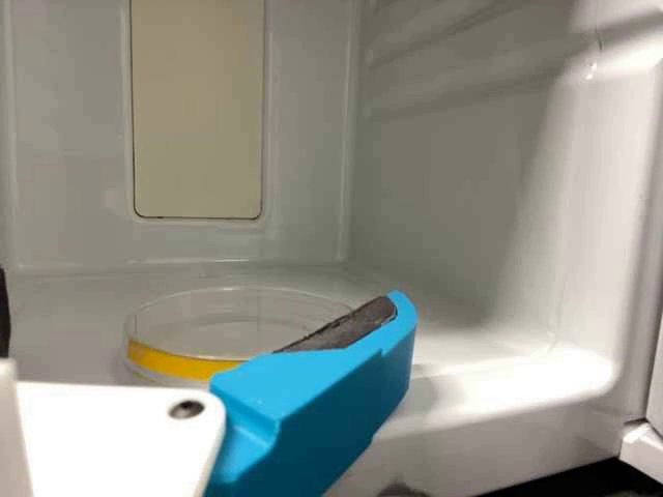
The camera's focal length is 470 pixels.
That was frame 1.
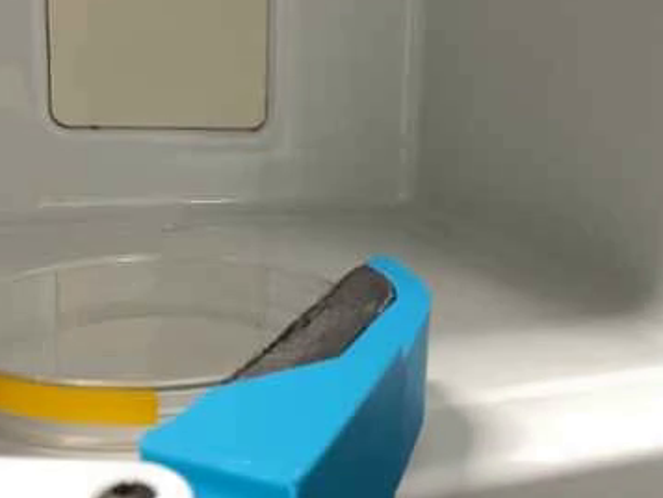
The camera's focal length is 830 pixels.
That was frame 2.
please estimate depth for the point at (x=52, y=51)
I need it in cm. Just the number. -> 28.7
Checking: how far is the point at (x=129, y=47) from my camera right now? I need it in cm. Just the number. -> 29.5
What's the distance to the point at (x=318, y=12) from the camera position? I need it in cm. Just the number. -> 31.5
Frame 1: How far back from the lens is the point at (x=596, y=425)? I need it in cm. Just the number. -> 14.0
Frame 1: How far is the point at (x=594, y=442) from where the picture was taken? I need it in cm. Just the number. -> 14.1
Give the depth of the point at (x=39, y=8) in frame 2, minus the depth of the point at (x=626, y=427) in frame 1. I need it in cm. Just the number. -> 13.7
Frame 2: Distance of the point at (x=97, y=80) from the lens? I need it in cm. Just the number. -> 29.4
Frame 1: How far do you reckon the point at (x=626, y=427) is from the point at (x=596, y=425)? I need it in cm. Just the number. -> 1.4
